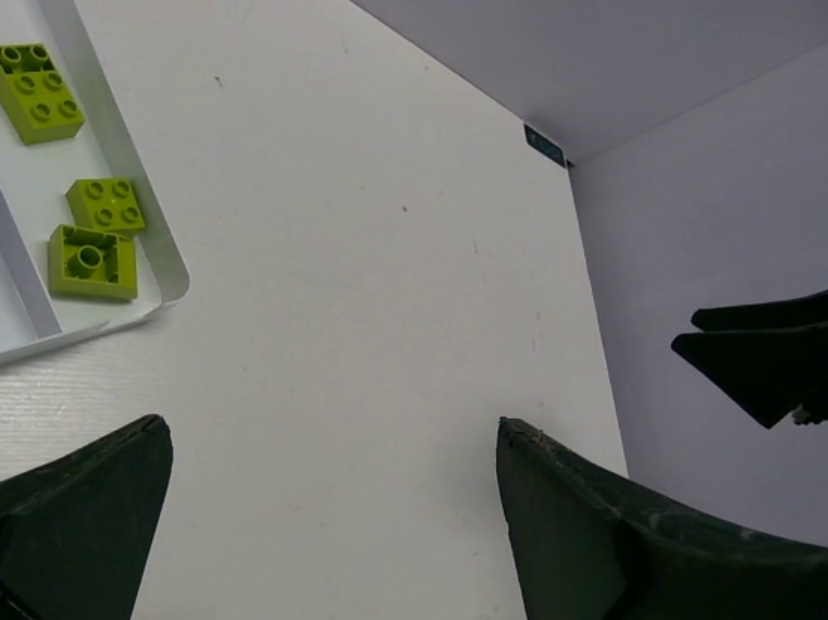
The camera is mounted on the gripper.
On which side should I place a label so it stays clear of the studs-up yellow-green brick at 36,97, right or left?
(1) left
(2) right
2

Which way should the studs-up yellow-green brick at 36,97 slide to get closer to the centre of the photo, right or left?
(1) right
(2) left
1

